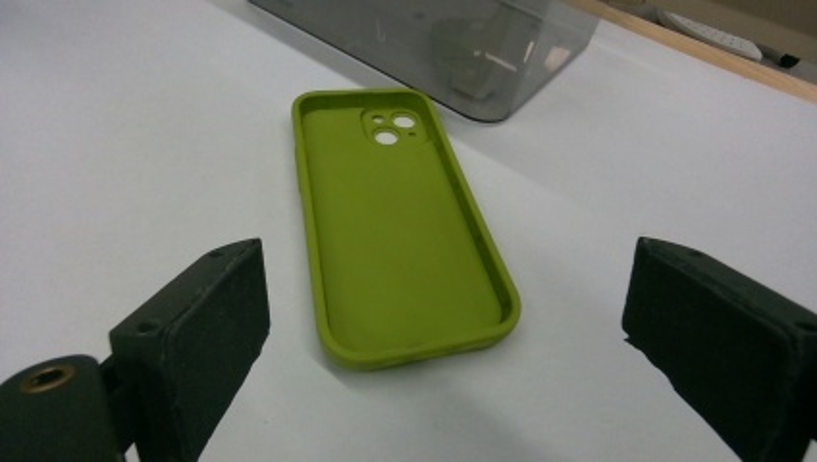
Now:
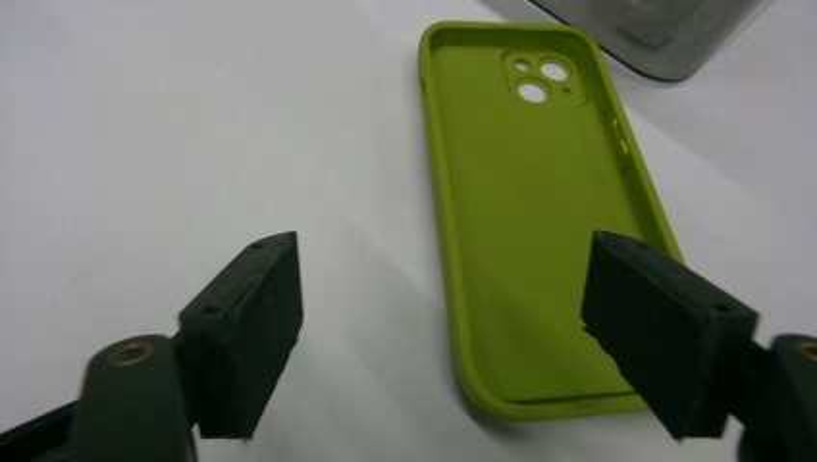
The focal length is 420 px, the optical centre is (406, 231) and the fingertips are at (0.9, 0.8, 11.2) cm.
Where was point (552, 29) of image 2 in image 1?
[398, 91]
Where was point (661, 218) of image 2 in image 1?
[479, 218]
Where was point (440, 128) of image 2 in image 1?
[306, 165]
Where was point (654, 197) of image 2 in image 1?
[473, 203]
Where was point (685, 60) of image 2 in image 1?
[503, 107]
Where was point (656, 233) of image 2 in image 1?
[477, 229]
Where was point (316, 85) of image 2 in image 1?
[209, 146]
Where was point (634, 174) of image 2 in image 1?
[460, 188]
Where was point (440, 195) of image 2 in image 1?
[306, 213]
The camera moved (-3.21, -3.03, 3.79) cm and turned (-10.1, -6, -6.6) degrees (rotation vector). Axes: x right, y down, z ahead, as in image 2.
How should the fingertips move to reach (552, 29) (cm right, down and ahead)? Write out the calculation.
Match in image 1: (398, 91)
Lens distortion: small
Corrected for the turn = (398, 91) rotated by (10.1, 6, 6.6) degrees = (465, 4)
Disparity in x = 465 - 552 = -87 px
Pixels from centre = 465 - 406 = 59 px
Depth = (focal length × move right - pixels from centre × move ahead) / disparity = (420 × (-3.21) - 59 × 3.79) / (-87) = (-1348.2 - 223.61) / (-87) = -1571.81 / (-87) = 18.1 cm
Right of the camera = (x - centre x) × depth / focal length = (552 - 406) × 18.1 / 420 = 6.3 cm
Down from the camera = (y - centre y) × depth / focal length = (29 - 231) × 18.1 / 420 = -8.7 cm
From the fingertips = (right, down, depth) - fingertips = (6.3, -8.7, 18.1) - (0.9, 0.8, 11.2) = (5.4, -9.5, 6.9) cm
Would the fingertips close on that exact spot? no
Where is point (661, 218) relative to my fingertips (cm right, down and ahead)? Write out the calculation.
Match in image 1: (479, 218)
Lens distortion: small
Corrected for the turn = (479, 218) rotated by (10.1, 6, 6.6) degrees = (533, 153)
Disparity in x = 533 - 661 = -128 px
Pixels from centre = 533 - 406 = 127 px
Depth = (focal length × move right - pixels from centre × move ahead) / disparity = (420 × (-3.21) - 127 × 3.79) / (-128) = (-1348.2 - 481.33) / (-128) = -1829.53 / (-128) = 14.3 cm
Right of the camera = (x - centre x) × depth / focal length = (661 - 406) × 14.3 / 420 = 8.7 cm
Down from the camera = (y - centre y) × depth / focal length = (218 - 231) × 14.3 / 420 = -0.4 cm
From the fingertips = (right, down, depth) - fingertips = (8.7, -0.4, 14.3) - (0.9, 0.8, 11.2) = (7.8, -1.2, 3.1) cm
Would the fingertips close on that exact spot? no
